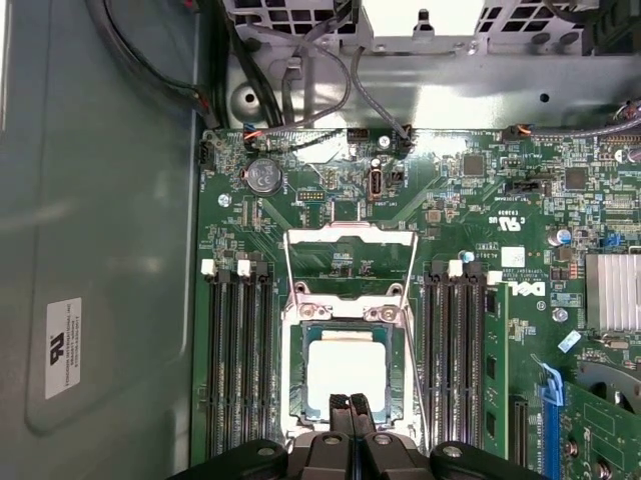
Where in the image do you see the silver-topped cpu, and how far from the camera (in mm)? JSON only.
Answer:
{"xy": [346, 373], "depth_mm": 221}

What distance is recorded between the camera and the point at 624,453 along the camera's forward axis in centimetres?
16.4

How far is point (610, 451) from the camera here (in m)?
0.173

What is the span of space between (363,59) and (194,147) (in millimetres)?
120

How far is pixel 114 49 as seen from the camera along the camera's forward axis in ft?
0.487

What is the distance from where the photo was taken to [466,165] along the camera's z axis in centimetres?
23.1

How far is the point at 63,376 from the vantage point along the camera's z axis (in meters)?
0.129

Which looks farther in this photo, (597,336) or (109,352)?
(597,336)

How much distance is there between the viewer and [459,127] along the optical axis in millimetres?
247

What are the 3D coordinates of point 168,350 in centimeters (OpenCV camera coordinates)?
(-8.0, 5.6, 21.0)

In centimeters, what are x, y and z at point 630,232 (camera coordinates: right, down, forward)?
(17.8, -0.7, 22.4)

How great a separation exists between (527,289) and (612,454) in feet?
0.282

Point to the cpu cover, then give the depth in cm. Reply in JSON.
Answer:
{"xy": [346, 313], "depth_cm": 22.5}

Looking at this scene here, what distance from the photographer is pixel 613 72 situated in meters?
0.243

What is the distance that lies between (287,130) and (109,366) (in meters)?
0.157

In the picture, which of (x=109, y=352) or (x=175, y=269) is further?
(x=175, y=269)

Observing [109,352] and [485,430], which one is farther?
[485,430]

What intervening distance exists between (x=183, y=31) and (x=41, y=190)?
0.474ft

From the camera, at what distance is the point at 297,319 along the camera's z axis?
22.8cm
